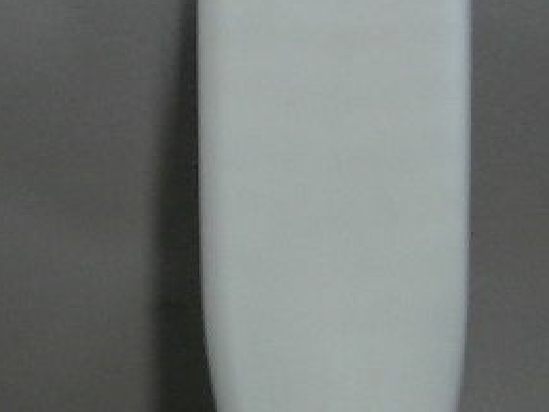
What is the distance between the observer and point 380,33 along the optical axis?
0.119 m

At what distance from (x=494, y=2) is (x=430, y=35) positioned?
137mm

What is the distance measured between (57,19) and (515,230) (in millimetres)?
145

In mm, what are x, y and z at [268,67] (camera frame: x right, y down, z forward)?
(-1, -19, 120)

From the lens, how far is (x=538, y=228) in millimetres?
256

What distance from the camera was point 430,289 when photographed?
0.124 m

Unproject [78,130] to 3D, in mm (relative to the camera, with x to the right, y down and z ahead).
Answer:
(-57, -22, 254)

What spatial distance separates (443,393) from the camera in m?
0.127

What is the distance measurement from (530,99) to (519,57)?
12 mm

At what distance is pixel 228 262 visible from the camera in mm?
124

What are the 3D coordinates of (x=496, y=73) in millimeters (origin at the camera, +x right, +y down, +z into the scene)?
(63, -38, 250)

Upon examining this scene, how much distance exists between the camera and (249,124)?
4.77 inches

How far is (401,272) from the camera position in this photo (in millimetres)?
122

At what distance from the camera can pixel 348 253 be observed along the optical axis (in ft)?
0.397

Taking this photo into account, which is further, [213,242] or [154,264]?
[154,264]

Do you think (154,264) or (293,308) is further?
(154,264)

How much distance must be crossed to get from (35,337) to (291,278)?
16.0 cm

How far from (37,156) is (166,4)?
58mm

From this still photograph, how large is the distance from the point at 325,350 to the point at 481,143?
0.476 ft

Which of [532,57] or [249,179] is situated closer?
[249,179]

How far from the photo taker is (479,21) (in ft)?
0.813
